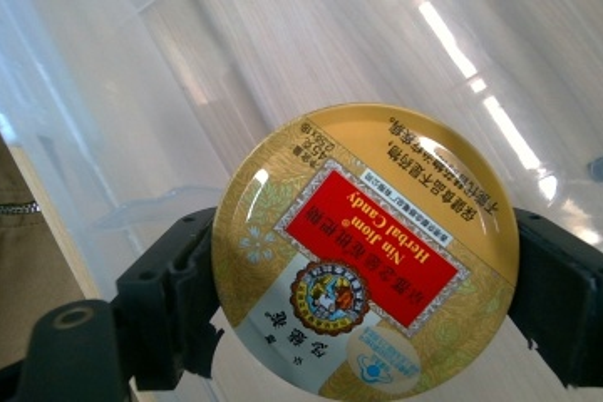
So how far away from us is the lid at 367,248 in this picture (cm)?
approximately 7.4 centimeters
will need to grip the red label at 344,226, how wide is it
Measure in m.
approximately 0.013 meters
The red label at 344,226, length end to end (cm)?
approximately 3.2 centimeters
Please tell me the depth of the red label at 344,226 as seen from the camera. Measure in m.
approximately 0.073 meters
